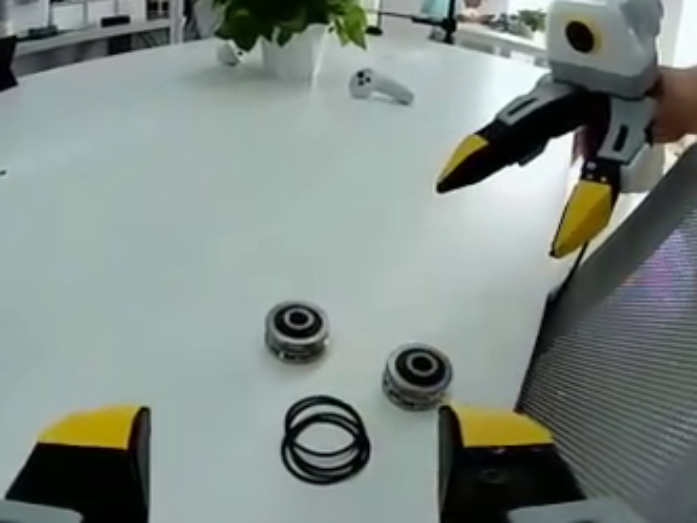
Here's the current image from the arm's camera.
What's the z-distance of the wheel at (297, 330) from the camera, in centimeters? Roughly 27.2 centimeters from the viewpoint.
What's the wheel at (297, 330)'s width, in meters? That'd be about 0.040 meters.
